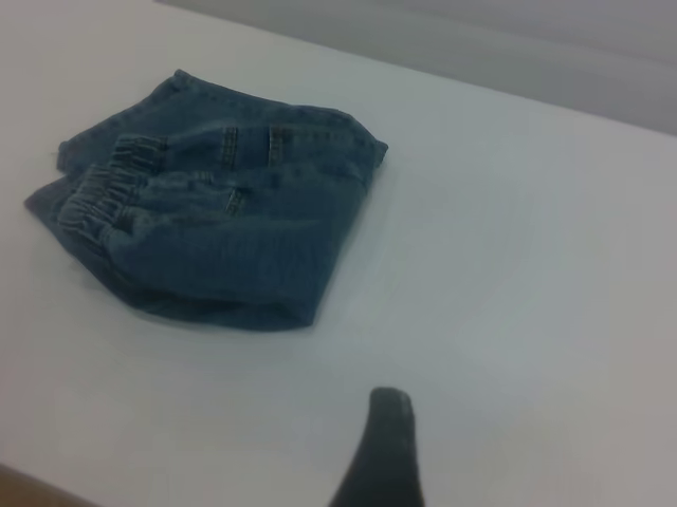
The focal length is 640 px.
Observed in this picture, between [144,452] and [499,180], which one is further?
[499,180]

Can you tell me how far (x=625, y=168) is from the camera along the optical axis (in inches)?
26.27

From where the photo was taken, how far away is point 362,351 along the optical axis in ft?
1.68

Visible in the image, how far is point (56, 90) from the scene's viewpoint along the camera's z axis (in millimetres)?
706

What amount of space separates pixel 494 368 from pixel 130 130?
1.332ft

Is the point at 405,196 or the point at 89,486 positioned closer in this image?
the point at 89,486

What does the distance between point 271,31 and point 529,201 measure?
43.4 cm

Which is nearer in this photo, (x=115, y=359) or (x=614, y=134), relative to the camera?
(x=115, y=359)

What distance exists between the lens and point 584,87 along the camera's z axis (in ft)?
2.53

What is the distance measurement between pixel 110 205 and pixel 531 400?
1.208 feet

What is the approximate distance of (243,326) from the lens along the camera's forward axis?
50.7 centimetres

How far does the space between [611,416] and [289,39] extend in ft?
1.85

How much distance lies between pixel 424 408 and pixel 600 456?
0.13m

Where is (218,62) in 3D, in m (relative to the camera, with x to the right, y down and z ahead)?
(-0.134, -0.231, 0.758)

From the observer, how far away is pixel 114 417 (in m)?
0.47

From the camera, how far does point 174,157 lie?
0.59 meters

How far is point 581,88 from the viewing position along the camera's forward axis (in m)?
0.77

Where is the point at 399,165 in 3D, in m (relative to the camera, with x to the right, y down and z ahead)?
(0.068, -0.097, 0.656)

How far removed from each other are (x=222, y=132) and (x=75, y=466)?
0.31 metres

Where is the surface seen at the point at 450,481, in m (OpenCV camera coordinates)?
(0.082, 0.155, 0.452)

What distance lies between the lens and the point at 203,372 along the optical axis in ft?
1.62
